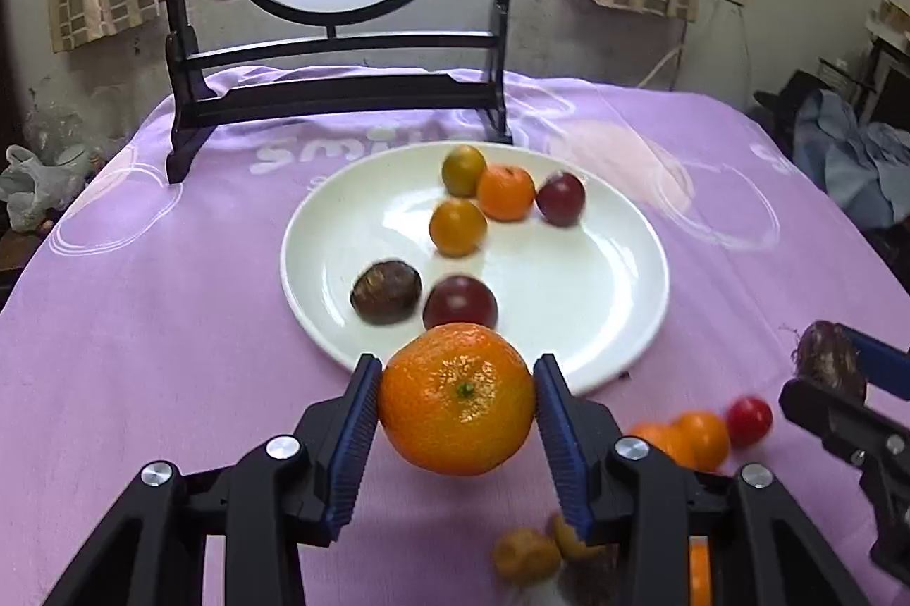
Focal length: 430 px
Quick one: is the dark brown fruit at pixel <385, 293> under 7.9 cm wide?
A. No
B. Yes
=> B.
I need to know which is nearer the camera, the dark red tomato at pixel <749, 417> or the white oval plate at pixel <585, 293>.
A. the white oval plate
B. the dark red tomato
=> B.
